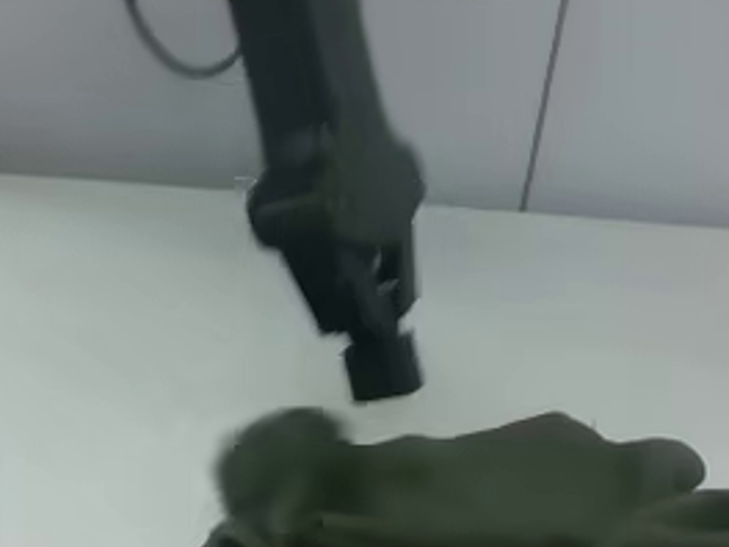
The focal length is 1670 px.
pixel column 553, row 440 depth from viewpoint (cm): 59.6
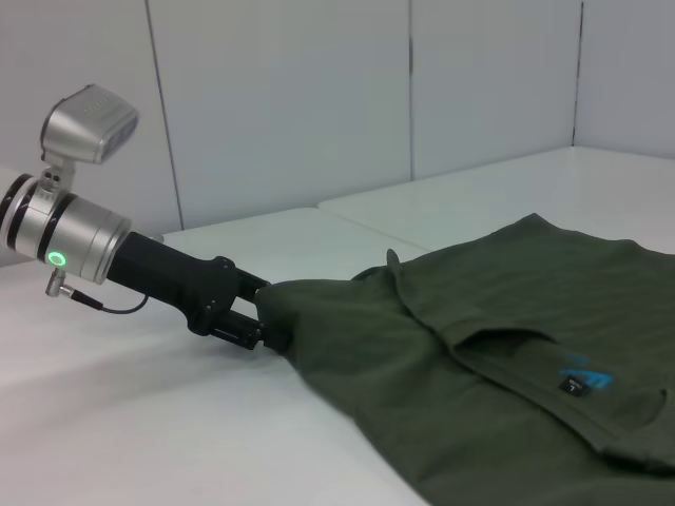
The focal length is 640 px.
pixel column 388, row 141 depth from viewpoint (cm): 101.0
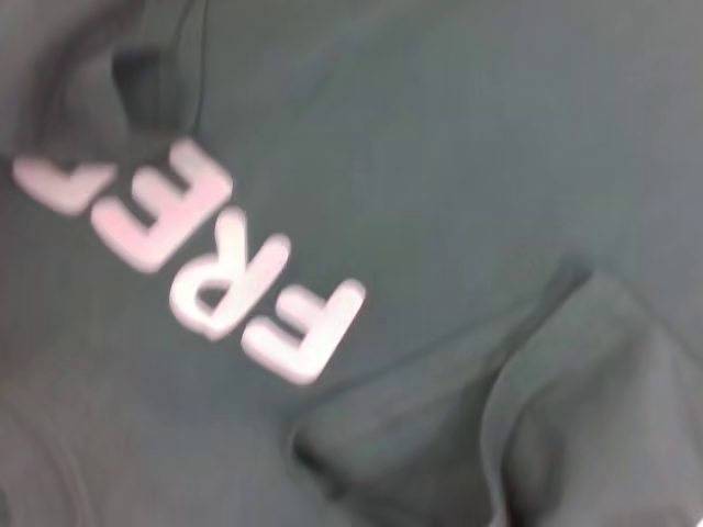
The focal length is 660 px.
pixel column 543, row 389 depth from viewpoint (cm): 27.3
